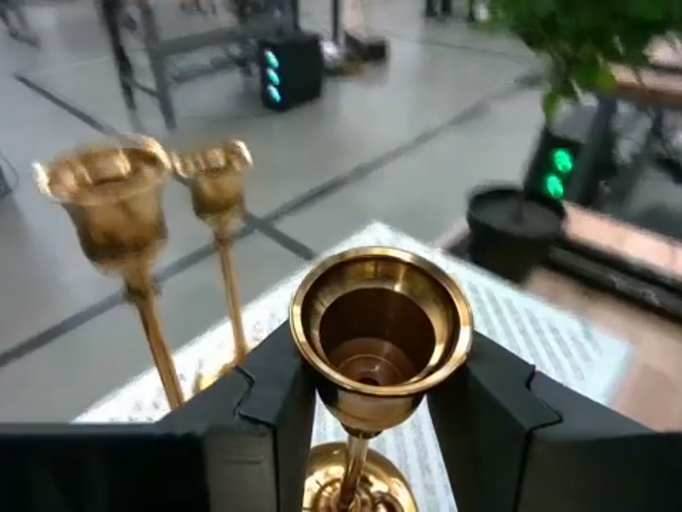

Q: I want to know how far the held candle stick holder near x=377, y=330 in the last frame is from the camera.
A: ~0.106 m
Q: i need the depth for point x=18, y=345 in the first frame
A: ~1.703 m
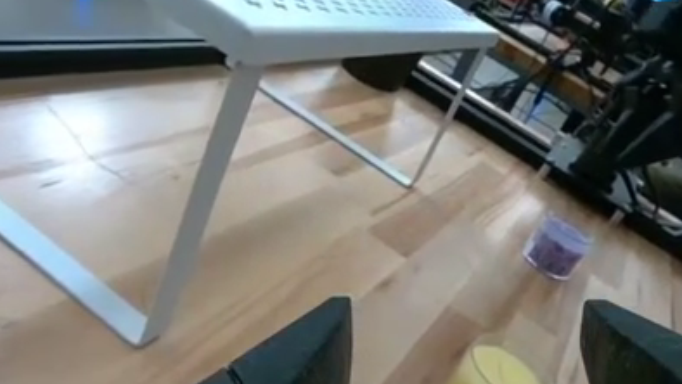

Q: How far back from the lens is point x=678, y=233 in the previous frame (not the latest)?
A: ~2.376 m
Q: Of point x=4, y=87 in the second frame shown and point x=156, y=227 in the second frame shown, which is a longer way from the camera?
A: point x=4, y=87 in the second frame shown
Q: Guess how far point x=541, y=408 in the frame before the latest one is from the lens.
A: ~0.063 m
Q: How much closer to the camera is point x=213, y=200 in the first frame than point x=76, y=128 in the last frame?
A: 0.215 m
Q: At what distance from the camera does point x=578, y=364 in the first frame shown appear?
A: ~0.337 m
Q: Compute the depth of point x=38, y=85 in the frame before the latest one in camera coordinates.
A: ~4.210 m
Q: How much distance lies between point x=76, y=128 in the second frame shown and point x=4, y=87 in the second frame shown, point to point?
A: ~0.062 m
